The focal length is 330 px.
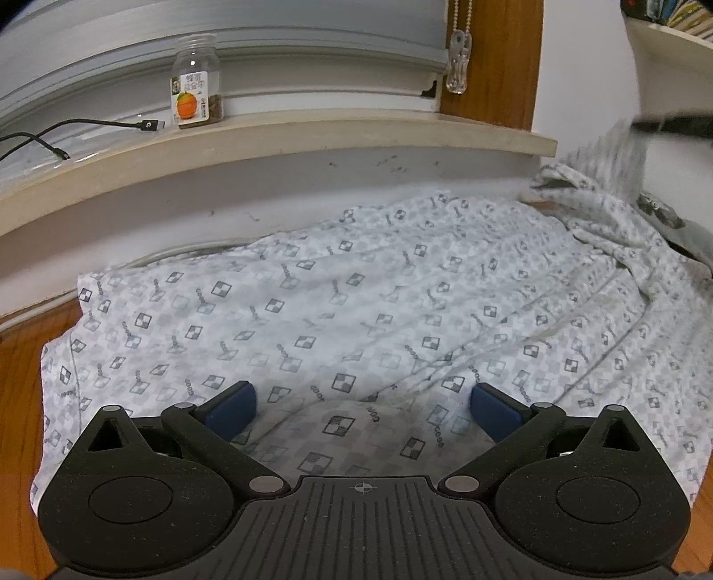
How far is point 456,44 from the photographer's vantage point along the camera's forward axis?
31.7cm

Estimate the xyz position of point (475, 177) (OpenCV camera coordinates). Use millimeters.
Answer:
(143, -160, 391)

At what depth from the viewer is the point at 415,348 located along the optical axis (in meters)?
0.173

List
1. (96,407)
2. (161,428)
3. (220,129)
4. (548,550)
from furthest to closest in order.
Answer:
(220,129) > (96,407) > (161,428) > (548,550)

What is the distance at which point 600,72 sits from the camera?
0.387 metres

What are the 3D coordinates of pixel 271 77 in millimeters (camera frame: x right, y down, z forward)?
(-99, -240, 289)

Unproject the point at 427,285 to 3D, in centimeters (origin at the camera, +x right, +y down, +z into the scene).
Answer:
(4.3, -1.2, 22.5)

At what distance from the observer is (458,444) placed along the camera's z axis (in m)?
0.132

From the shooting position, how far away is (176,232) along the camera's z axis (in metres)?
0.257

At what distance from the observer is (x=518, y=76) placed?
31.4 centimetres

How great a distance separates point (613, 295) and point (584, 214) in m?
0.195

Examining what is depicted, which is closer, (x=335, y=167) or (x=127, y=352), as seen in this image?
(x=127, y=352)

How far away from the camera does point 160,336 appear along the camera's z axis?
6.72 inches

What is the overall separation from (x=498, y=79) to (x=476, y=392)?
15.03 inches

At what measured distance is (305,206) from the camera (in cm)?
30.9

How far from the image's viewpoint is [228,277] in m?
0.203

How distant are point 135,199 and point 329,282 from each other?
183 mm

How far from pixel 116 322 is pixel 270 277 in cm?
11.1

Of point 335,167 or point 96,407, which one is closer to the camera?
point 96,407

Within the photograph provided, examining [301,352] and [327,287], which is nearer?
[301,352]

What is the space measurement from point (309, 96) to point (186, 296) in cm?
27.1

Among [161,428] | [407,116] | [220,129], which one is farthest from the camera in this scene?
[407,116]

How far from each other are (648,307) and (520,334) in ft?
0.606
